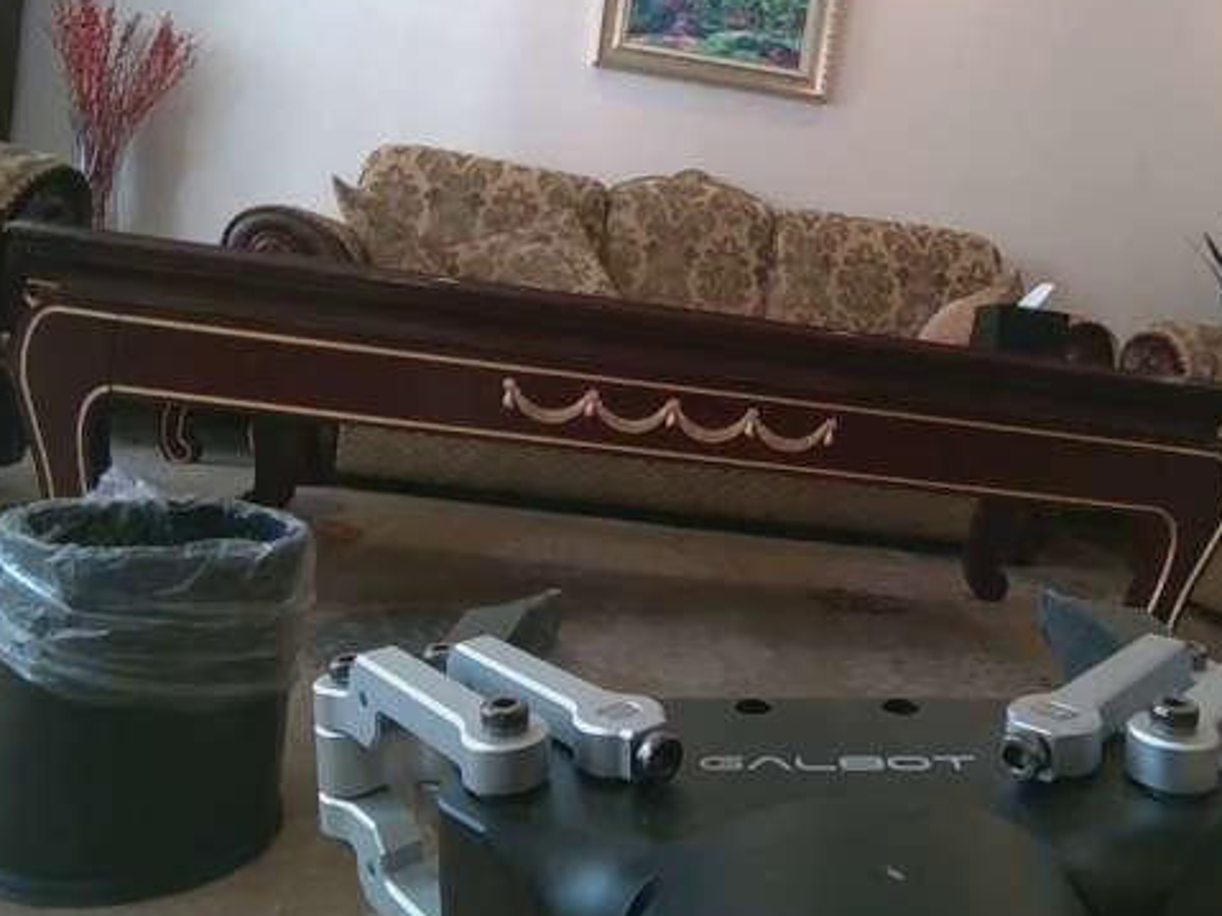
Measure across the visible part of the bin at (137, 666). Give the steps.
Physical size: about 32.9 cm
Opposite edges: (115, 900), (154, 499)
Apparent size = sqrt((154 - 115)^2 + (900 - 499)^2) = 403 px
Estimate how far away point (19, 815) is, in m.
0.722
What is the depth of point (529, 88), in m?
3.333
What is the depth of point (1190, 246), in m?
3.601
